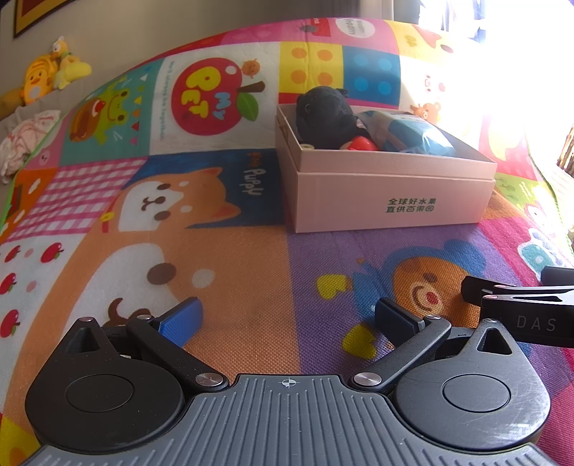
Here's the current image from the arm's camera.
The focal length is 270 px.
Can you tell me whether the point at column 230, row 199 or the point at column 304, row 79 is closer to the camera? point at column 230, row 199
Estimate the distance from the camera to the point at column 513, row 297. [cm] Number only. 8.9
Give the depth of the point at column 132, row 352 relative to the camera. [cm] Number only. 8.4
Is the point at column 183, row 249 nearer than 10 centimeters to the camera or not? (yes/no) No
Compare the depth of the point at column 270, row 109 and the point at column 266, row 248. Which is farther? point at column 270, row 109
Estimate, in the real 3D scene, the distance from the point at column 132, row 352 to the point at column 230, row 199. [cm] Number only. 19.2
